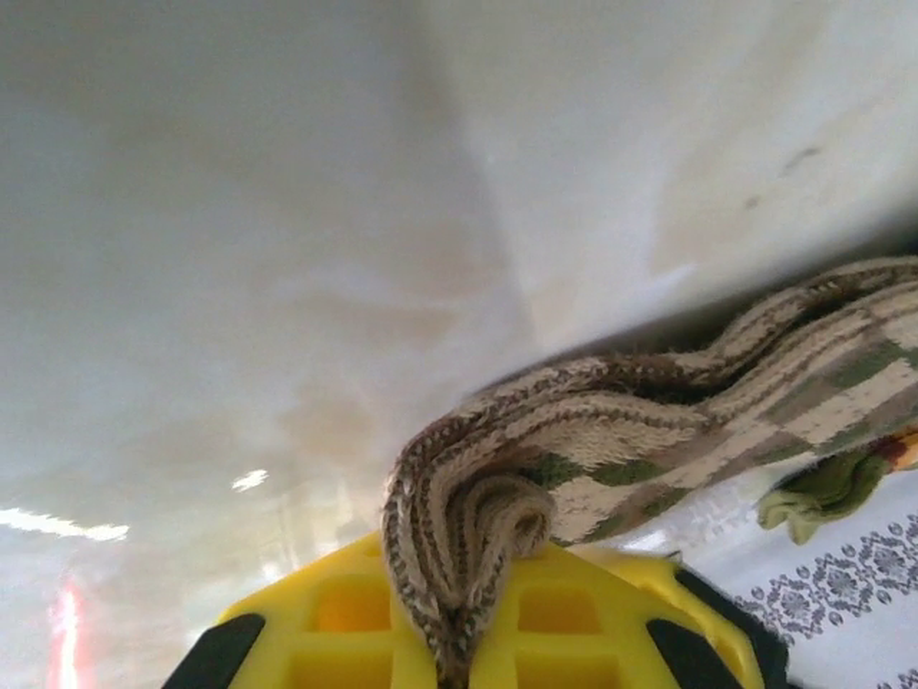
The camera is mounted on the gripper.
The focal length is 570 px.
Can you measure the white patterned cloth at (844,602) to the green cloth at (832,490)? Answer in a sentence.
The estimated distance from the green cloth at (832,490) to the white patterned cloth at (844,602) is 22.2 in.

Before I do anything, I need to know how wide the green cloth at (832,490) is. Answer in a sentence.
For the green cloth at (832,490), the width is 0.9 in.

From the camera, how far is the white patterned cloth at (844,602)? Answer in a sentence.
Along the camera's viewing axis, the white patterned cloth at (844,602) is 25.9 in out.

